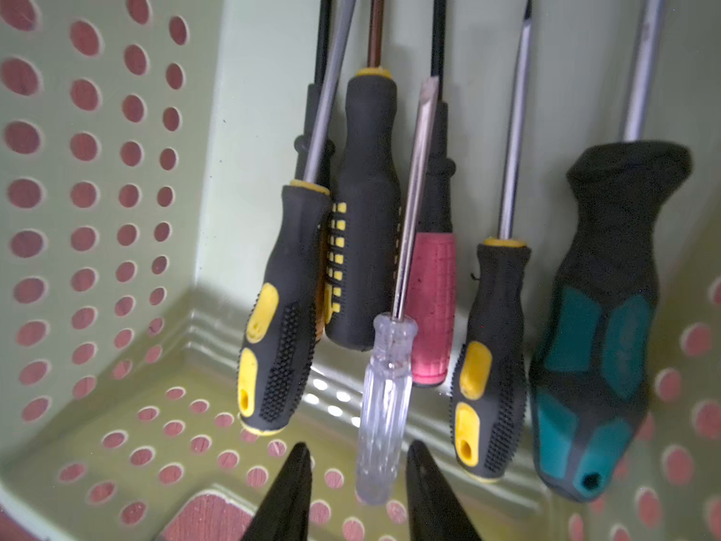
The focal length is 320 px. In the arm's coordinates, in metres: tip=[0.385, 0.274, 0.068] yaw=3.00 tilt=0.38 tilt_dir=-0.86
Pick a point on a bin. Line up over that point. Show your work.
Bin: at (93, 197)
Going straight down, the gripper lands at: (380, 406)
Error right in the image ~ -0.096 m
Error up in the image ~ 0.071 m
Image right, in the arm's axes = (cos(yaw), sin(yaw)) = (cos(3.00), sin(3.00)) = (-0.990, 0.141)
Image up, in the arm's axes = (-sin(yaw), cos(yaw)) = (-0.141, -0.990)
Move = error right * image right + error up * image up = -0.096 * (-0.990, 0.141) + 0.071 * (-0.141, -0.990) = (0.085, -0.084) m
Goal = tip + move = (0.385, 0.274) + (0.085, -0.084) = (0.470, 0.190) m
Length of the move = sqrt(0.085**2 + (-0.084)**2) = 0.120 m
Already lined up (within 0.02 m)? 0.120 >= 0.02, so no
